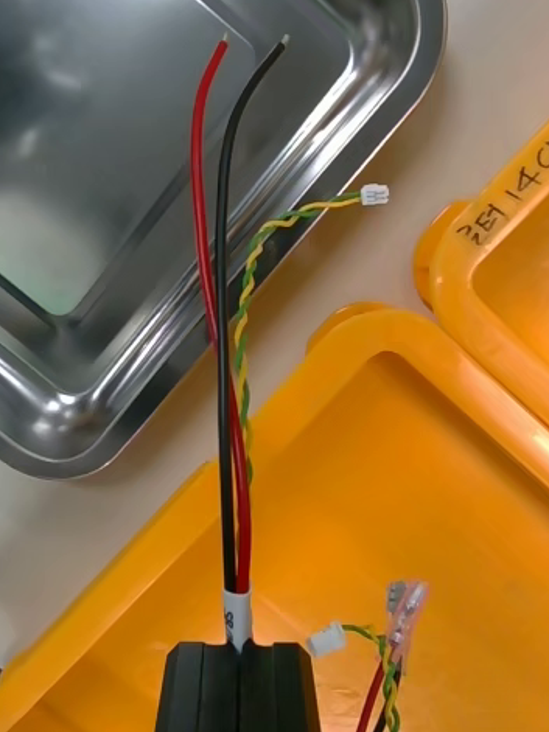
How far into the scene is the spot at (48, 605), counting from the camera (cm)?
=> 31.6cm
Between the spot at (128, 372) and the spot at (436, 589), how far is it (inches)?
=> 7.1in
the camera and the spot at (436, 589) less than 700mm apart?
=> Yes
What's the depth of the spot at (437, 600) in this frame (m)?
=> 0.302m
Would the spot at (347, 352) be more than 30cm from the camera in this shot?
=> No
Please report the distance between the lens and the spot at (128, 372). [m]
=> 0.273m
